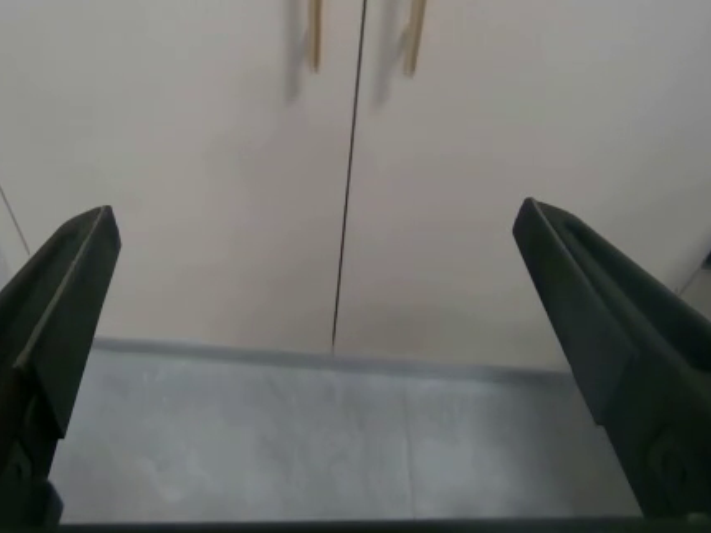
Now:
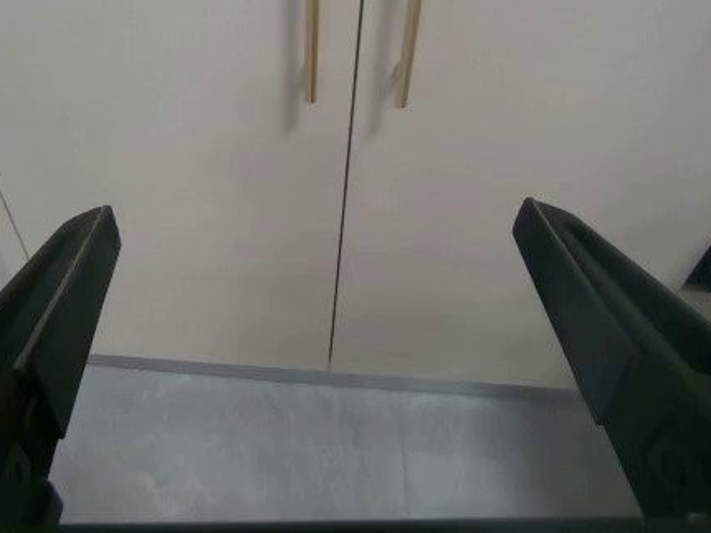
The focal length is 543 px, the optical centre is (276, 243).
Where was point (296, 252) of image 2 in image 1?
[299, 231]
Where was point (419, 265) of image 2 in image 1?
[426, 245]
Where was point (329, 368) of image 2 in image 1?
[333, 352]
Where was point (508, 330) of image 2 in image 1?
[517, 313]
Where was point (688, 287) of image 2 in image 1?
[706, 268]
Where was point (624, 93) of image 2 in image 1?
[644, 60]
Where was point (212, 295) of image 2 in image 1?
[212, 277]
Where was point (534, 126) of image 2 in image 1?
[549, 97]
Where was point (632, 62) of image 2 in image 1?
[654, 26]
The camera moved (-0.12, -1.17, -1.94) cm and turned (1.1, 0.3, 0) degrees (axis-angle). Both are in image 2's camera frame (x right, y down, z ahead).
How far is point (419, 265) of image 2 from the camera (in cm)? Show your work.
Same point in image 1: (426, 245)
Lens distortion: small
Corrected for the turn = (426, 245) rotated by (-1.1, -0.3, 0) degrees = (423, 255)
Disparity in y = 255 - 265 = -10 px
Pixels from centre = 255 - 243 = 12 px
Depth = (focal length · move down - pixels from centre · move ahead) / disparity = (543 · (-1.17) - 12 · (-1.94)) / (-10) = (-635.31 - (-23.28)) / (-10) = -612.03 / (-10) = 61.2 cm
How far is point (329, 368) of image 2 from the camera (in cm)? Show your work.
Same point in image 1: (333, 352)
Lens distortion: small
Corrected for the turn = (333, 352) rotated by (-1.1, -0.3, 0) degrees = (330, 363)
Disparity in y = 363 - 368 = -5 px, too small to triangulate
Estimated depth ≈ 78.1 cm
